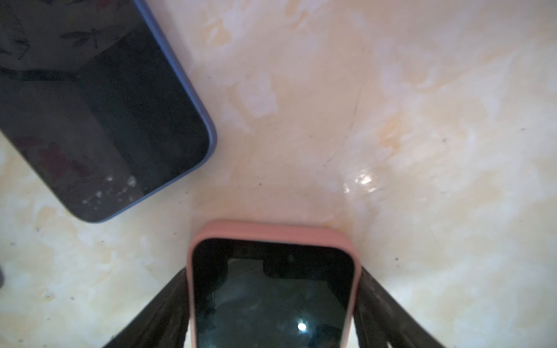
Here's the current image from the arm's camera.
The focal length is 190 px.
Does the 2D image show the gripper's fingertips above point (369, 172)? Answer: No.
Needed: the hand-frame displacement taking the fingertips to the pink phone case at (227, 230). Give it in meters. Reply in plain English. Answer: Roughly 0.018 metres to the left, 0.033 metres up and 0.004 metres back.
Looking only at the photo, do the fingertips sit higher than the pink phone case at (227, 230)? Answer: No.
